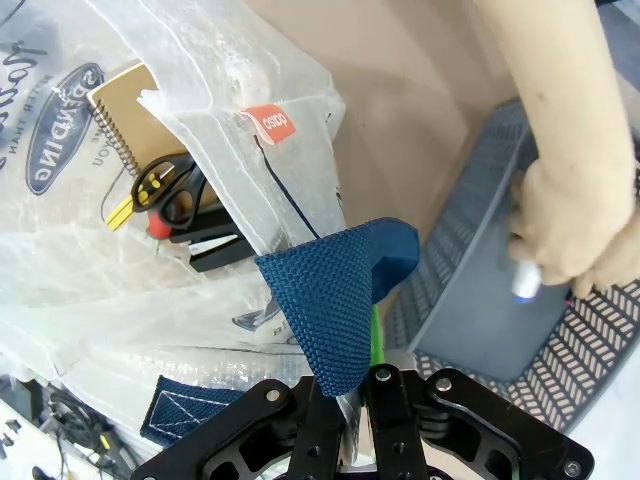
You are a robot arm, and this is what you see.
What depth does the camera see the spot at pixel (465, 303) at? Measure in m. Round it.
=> 0.37 m
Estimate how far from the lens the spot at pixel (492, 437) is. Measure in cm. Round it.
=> 8 cm
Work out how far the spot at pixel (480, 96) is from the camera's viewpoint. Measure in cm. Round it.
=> 32 cm
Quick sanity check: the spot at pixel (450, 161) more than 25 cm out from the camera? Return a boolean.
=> true
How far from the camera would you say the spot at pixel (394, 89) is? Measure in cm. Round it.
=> 33 cm
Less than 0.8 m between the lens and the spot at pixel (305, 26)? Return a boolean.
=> true
